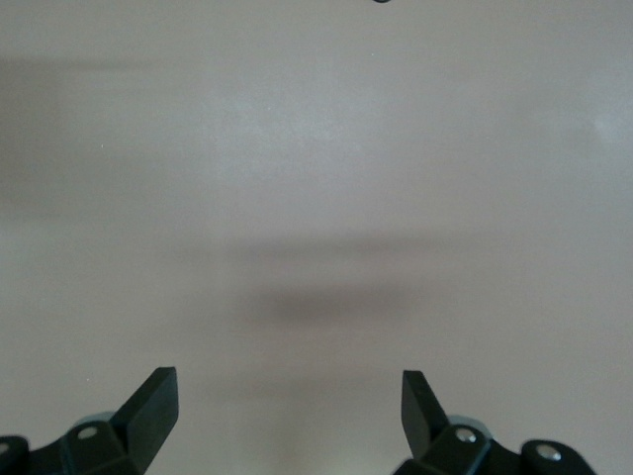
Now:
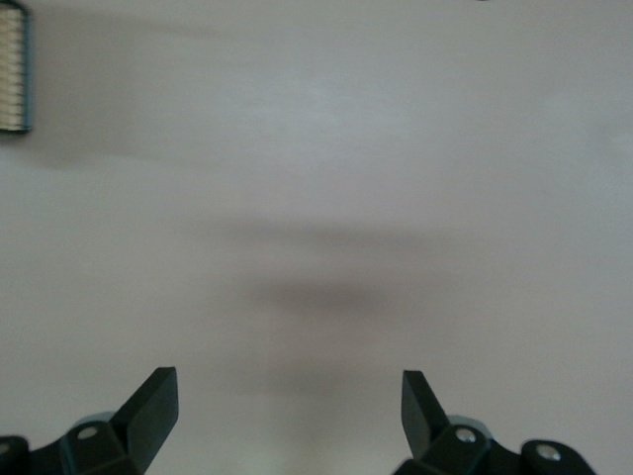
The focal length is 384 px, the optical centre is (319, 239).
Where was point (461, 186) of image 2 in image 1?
[391, 180]
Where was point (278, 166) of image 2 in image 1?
[213, 183]
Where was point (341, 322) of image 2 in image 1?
[295, 326]
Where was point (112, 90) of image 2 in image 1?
[45, 130]
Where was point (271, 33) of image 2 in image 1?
[189, 58]
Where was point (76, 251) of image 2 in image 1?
[30, 289]
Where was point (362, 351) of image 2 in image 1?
[320, 352]
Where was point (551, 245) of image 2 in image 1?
[488, 226]
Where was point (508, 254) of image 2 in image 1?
[448, 240]
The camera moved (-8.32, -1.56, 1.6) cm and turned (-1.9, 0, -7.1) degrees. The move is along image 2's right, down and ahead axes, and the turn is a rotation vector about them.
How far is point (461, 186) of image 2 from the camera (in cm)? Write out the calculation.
In image 1: (391, 180)
Lens distortion: small
Without the rotation = (391, 180) rotated by (1.9, 0, 7.1) degrees = (399, 176)
Disparity in x = 399 - 461 = -62 px
Pixels from centre = 399 - 319 = 80 px
Depth = (focal length × move right - pixels from centre × move ahead) / disparity = (384 × (-8.32) - 80 × 1.6) / (-62) = (-3194.88 - 128) / (-62) = -3322.88 / (-62) = 53.6 cm
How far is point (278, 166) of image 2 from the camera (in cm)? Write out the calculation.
In image 1: (213, 183)
Lens distortion: small
Without the rotation = (213, 183) rotated by (1.9, 0, 7.1) degrees = (221, 157)
Disparity in x = 221 - 278 = -57 px
Pixels from centre = 221 - 319 = -98 px
Depth = (focal length × move right - pixels from centre × move ahead) / disparity = (384 × (-8.32) - (-98) × 1.6) / (-57) = (-3194.88 - (-156.8)) / (-57) = -3038.08 / (-57) = 53.3 cm
